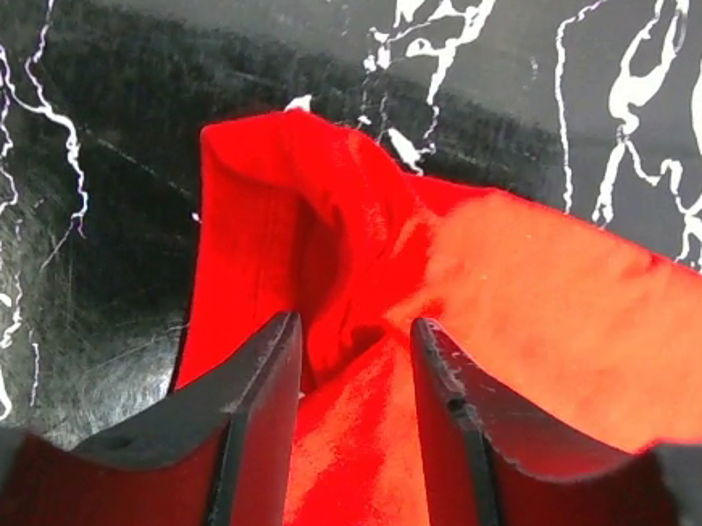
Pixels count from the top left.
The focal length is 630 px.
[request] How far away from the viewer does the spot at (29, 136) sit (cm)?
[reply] Maybe 13.4 centimetres.
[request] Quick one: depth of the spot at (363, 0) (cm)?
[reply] About 15.7 centimetres.
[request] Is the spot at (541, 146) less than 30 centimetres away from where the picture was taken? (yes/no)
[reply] Yes
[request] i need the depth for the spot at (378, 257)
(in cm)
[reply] It's 14.5 centimetres away.
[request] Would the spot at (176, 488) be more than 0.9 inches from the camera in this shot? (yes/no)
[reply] Yes
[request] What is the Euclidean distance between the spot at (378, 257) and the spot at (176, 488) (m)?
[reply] About 0.098 metres, straight-line.
